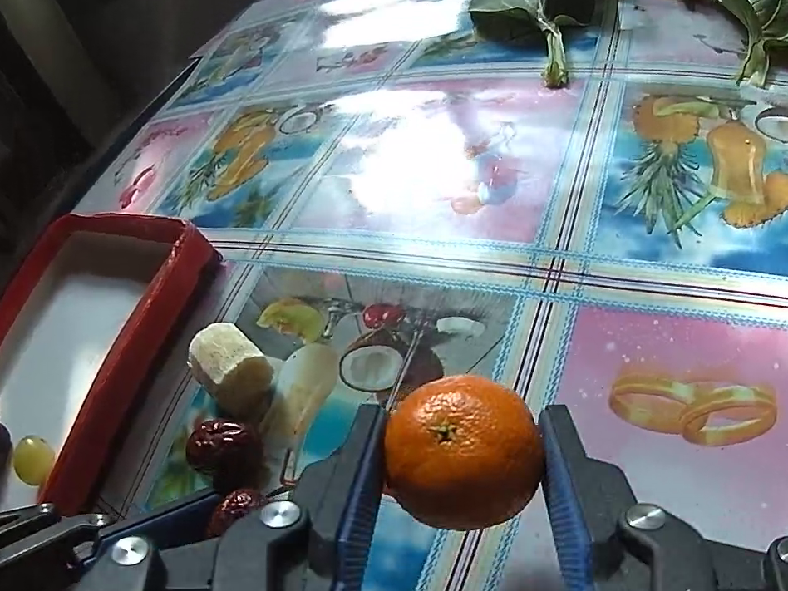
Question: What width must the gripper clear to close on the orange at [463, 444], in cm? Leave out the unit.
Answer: 3.4

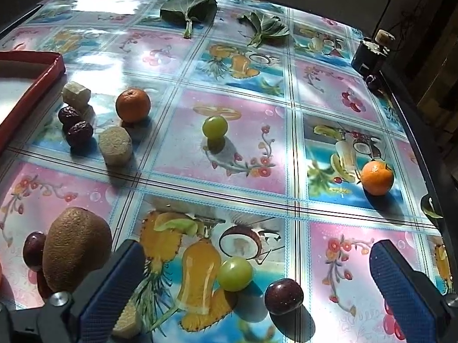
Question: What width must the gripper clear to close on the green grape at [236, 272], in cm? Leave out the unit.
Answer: 2.3

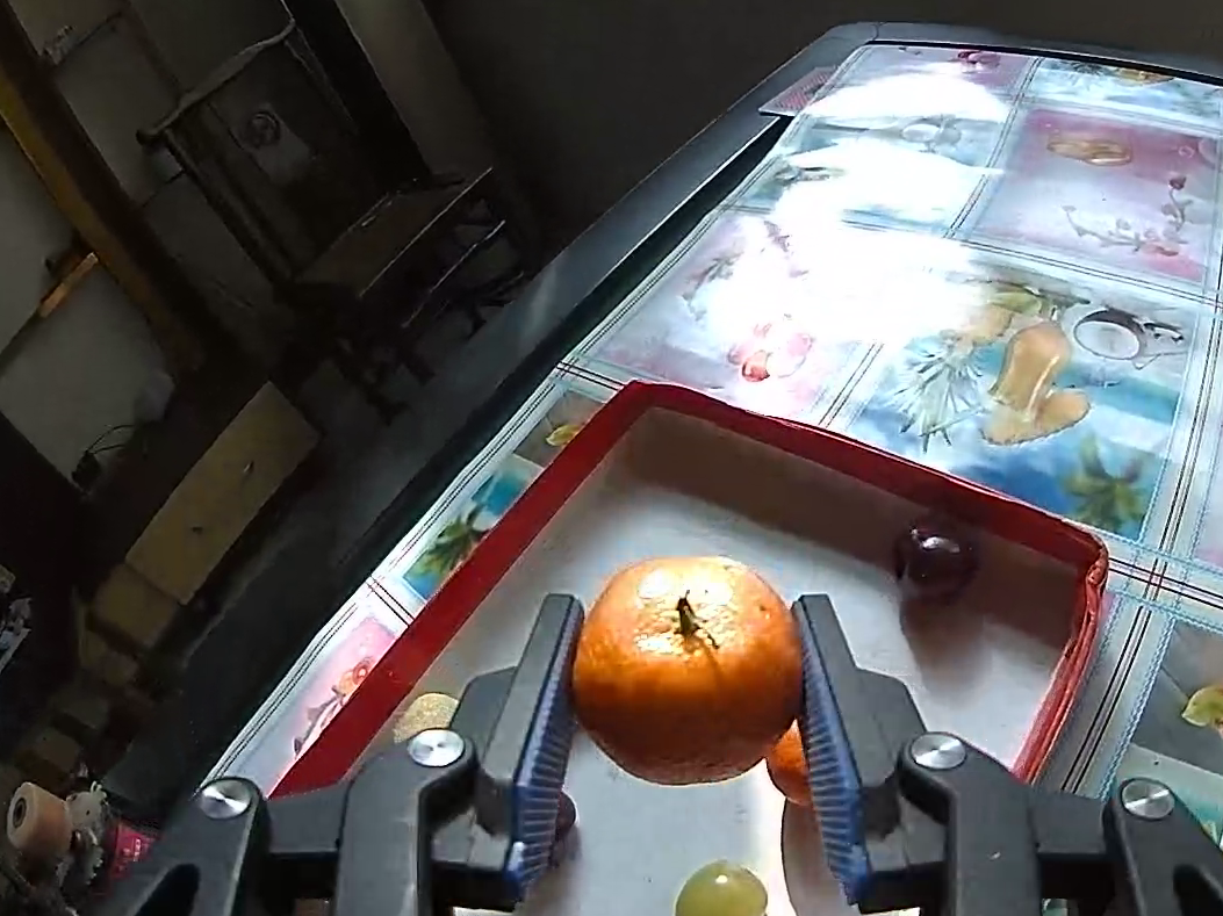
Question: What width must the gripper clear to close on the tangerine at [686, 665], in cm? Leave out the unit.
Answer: 3.4

